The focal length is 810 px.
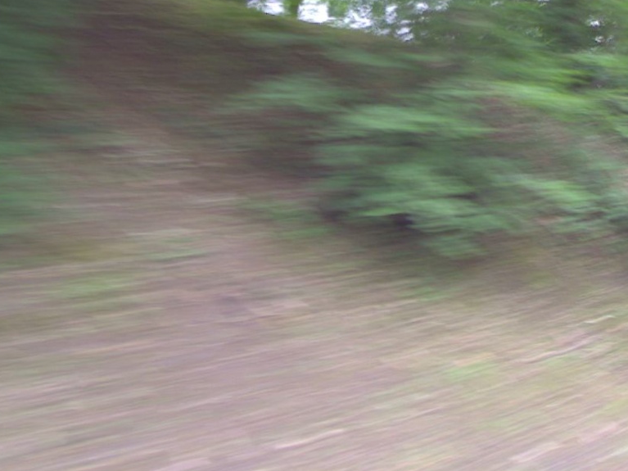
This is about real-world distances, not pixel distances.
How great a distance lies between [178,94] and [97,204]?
7.94 feet

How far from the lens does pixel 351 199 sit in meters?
6.26

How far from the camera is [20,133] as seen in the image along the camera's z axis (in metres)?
5.68

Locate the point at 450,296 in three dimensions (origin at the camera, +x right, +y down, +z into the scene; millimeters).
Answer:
(1072, 452, 6340)

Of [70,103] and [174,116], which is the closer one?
[70,103]

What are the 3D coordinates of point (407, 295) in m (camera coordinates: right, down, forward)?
(0.70, 0.43, 6.09)

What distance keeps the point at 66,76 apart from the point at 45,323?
316 centimetres

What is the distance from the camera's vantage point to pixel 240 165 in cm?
681

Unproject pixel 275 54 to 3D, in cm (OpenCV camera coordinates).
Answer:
(-45, -205, 956)

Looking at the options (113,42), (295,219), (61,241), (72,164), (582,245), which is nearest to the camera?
(61,241)

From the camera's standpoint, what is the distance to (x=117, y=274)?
4858 millimetres

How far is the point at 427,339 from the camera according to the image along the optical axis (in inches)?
226

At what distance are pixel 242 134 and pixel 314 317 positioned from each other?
2407mm

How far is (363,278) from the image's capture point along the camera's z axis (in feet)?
20.0

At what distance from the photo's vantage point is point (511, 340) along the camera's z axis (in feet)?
20.3

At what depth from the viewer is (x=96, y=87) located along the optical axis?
703cm

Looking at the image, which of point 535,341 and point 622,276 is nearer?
point 535,341

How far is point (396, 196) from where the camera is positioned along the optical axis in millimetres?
5612

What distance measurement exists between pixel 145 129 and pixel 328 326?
245 centimetres

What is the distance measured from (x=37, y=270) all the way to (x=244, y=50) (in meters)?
5.28

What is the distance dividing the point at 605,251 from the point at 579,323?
1.69 meters

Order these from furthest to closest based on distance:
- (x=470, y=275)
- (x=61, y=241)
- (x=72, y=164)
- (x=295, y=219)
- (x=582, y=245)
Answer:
(x=582, y=245) → (x=470, y=275) → (x=295, y=219) → (x=72, y=164) → (x=61, y=241)
